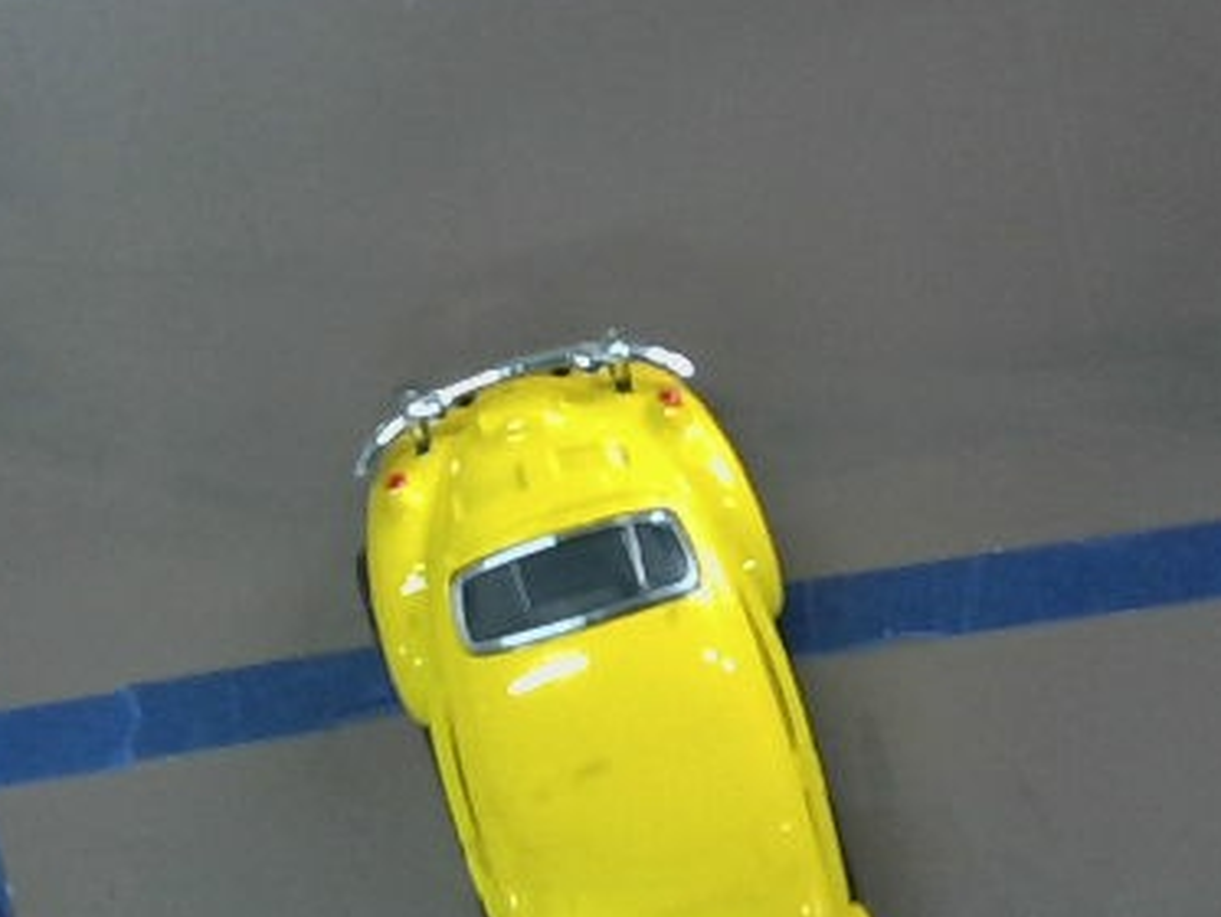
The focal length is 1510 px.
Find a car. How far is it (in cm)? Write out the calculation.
Location: (564, 568)
Opposite edges: (463, 849), (813, 738)
Span in the image = √((813 - 463)² + (849 - 738)²) = 367 px
True span ≈ 4.1 cm
Depth = focal length · true span / span in the image = 1510 · 4.1 / 367 = 16.9 cm
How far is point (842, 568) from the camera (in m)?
0.19
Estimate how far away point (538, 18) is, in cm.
18.4
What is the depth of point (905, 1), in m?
0.18
